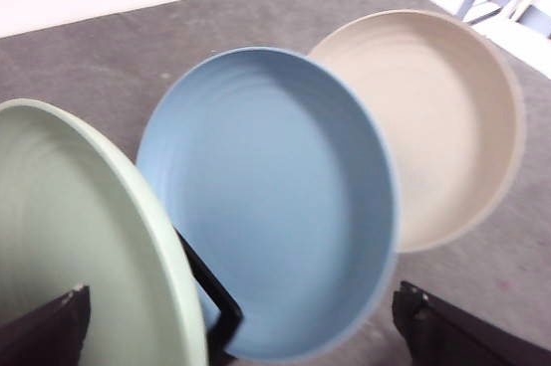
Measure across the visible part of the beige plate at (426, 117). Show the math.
Physical size: about 19.4 cm
Edge pixels: (386, 11), (482, 219)
Size in pixels = sqrt((482 - 386)^2 + (219 - 11)^2) = 229 px
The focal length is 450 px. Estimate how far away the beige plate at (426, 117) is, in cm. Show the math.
Depth = focal length * physical size / size in pixels = 450 * 19.4 / 229 = 38.1 cm
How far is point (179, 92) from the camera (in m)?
0.341
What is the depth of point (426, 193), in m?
0.386
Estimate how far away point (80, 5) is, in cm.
57.0
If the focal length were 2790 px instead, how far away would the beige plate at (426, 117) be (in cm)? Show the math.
Depth = focal length * physical size / size in pixels = 2790 * 19.4 / 229 = 236.4 cm
